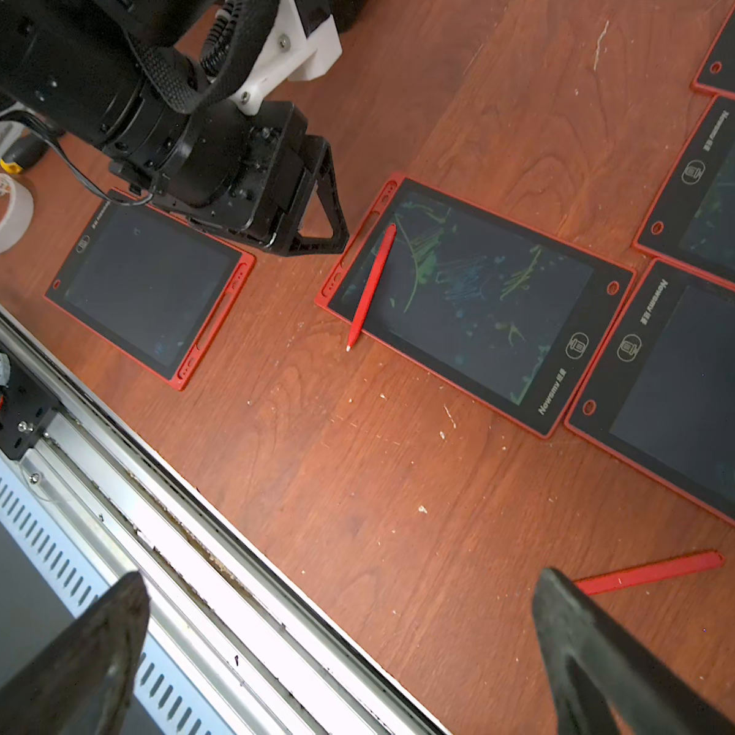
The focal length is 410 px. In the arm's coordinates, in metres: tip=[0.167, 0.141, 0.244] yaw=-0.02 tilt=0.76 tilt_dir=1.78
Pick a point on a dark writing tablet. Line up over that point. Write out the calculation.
Dark writing tablet: at (495, 304)
Going straight down, the gripper lands at: (415, 522)
Gap right in the image ≈ 0.072 m
Gap up in the image ≈ 0.158 m
Image right, in the arm's axes = (cos(yaw), sin(yaw)) = (cos(-0.02), sin(-0.02)) = (1.000, -0.020)
Image up, in the arm's axes = (-sin(yaw), cos(yaw)) = (0.020, 1.000)
Move = gap right × image right + gap up × image up = 0.072 × (1.000, -0.020) + 0.158 × (0.020, 1.000) = (0.075, 0.157) m
New position = tip + move = (0.167, 0.141) + (0.075, 0.157) = (0.242, 0.298) m
Length of the move = √(0.075² + 0.157²) = 0.174 m
Lined up already (within 0.02 m)? 0.174 ≥ 0.02, so no
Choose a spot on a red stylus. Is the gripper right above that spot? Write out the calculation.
Red stylus: at (389, 233)
Going straight down, the gripper lands at: (415, 522)
Gap right in the image ≈ -0.014 m
Gap up in the image ≈ 0.229 m
Image right, in the arm's axes = (cos(yaw), sin(yaw)) = (cos(-0.02), sin(-0.02)) = (1.000, -0.020)
Image up, in the arm's axes = (-sin(yaw), cos(yaw)) = (0.020, 1.000)
Move = gap right × image right + gap up × image up = -0.014 × (1.000, -0.020) + 0.229 × (0.020, 1.000) = (-0.009, 0.229) m
New position = tip + move = (0.167, 0.141) + (-0.009, 0.229) = (0.158, 0.370) m
Length of the move = √((-0.009)² + 0.229²) = 0.229 m
Lined up (within 0.02 m)? 0.229 ≥ 0.02, so no
